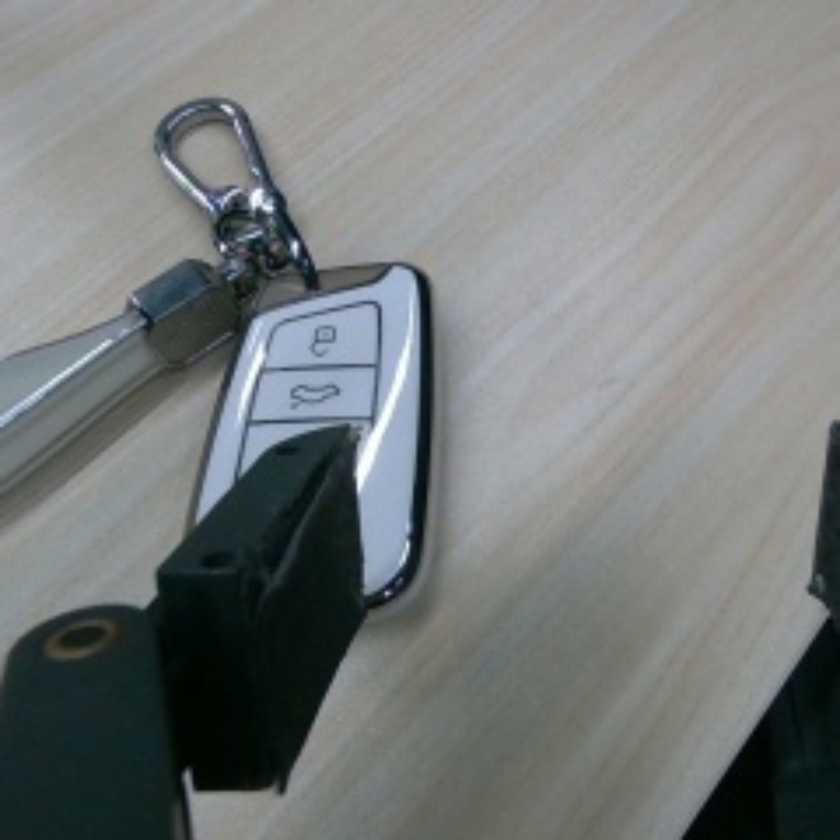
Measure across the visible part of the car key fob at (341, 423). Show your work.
Physical span ~ 3.8 cm
Opposite edges: (224, 394), (428, 445)
Apparent span = sqrt((428 - 224)**2 + (445 - 394)**2) = 210 px
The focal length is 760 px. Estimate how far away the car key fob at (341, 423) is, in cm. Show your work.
Depth = focal length * physical span / apparent span = 760 * 3.8 / 210 = 13.8 cm
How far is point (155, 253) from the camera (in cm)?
16.0
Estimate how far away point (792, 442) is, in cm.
14.8
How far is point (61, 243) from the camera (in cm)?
16.1
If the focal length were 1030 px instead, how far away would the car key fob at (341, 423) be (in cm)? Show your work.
Depth = focal length * physical span / apparent span = 1030 * 3.8 / 210 = 18.6 cm
